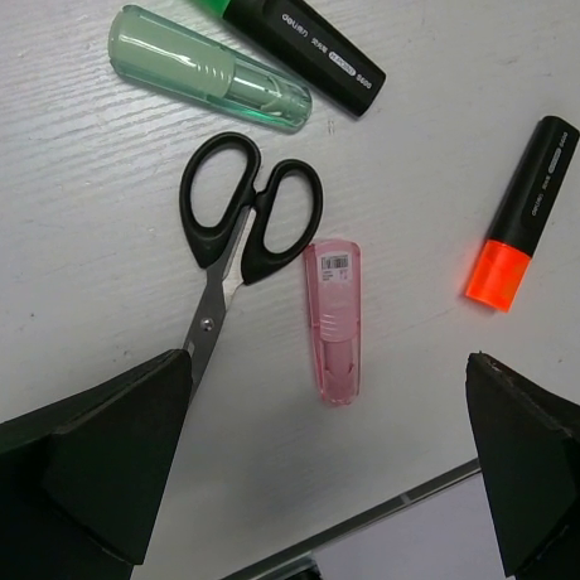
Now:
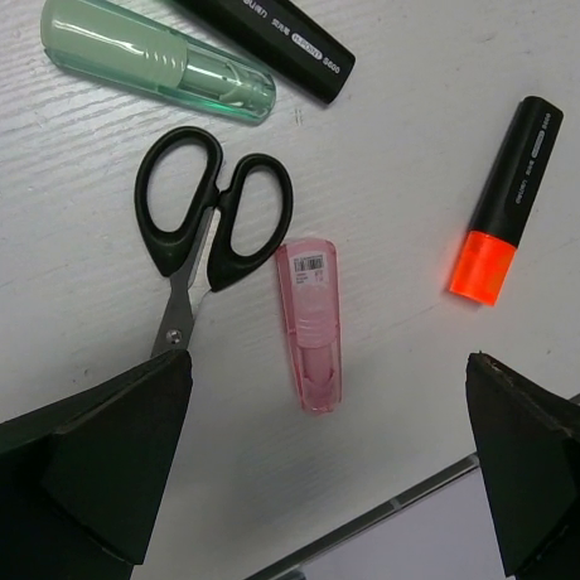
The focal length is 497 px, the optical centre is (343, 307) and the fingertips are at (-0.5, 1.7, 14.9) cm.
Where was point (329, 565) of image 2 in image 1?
[339, 554]
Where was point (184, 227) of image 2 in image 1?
[222, 224]
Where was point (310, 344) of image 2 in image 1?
[332, 338]
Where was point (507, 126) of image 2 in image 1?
[526, 143]
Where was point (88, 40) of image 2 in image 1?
[149, 53]
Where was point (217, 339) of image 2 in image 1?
[246, 330]
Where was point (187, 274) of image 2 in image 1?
[222, 267]
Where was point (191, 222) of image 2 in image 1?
[228, 219]
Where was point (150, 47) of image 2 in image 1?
[202, 60]
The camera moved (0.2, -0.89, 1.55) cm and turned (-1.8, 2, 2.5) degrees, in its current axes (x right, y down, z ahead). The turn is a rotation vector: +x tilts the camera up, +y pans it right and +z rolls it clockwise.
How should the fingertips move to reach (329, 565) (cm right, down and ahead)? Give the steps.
Match in image 1: (339, 554)
Lens distortion: small
Corrected for the turn = (339, 554) rotated by (1.8, -2, -2.5) degrees = (332, 535)
Shift in y = 535 − 565 = -30 px
Pixels from centre = 535 − 307 = 228 px
Depth = (focal length × move down − pixels from centre × move ahead) / shift = (497 × (-0.89) − 228 × 1.55) / (-30) = (-442.33 − 353.4) / (-30) = -795.73 / (-30) = 26.5 cm
Right of the camera ≈ -0.7 cm
Down from the camera ≈ 13.9 cm
From the fingertips = (right, down, depth) − fingertips = (-0.7, 13.9, 26.5) − (-0.5, 1.7, 14.9) = (-0.2, 12.2, 11.6) cm
Between the fingers? no
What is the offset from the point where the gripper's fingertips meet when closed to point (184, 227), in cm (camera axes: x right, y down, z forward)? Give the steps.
Match in image 1: (222, 224)
Lens distortion: small
Corrected for the turn = (222, 224) rotated by (1.8, -2, -2.5) degrees = (199, 213)
Shift in x = 199 − 184 = 15 px
Pixels from centre = 199 − 343 = -144 px
Depth = (focal length × move right − pixels from centre × move ahead) / shift = (497 × 0.2 − (-144) × 1.55) / 15 = (99.4 − (-223.2)) / 15 = 322.6 / 15 = 21.5 cm
Right of the camera = (x − centre x) × depth / focal length = (184 − 343) × 21.5 / 497 = -6.9 cm
Down from the camera = (y − centre y) × depth / focal length = (227 − 307) × 21.5 / 497 = -3.5 cm
From the fingertips = (right, down, depth) − fingertips = (-6.9, -3.5, 21.5) − (-0.5, 1.7, 14.9) = (-6.4, -5.2, 6.6) cm
Between the fingers? no
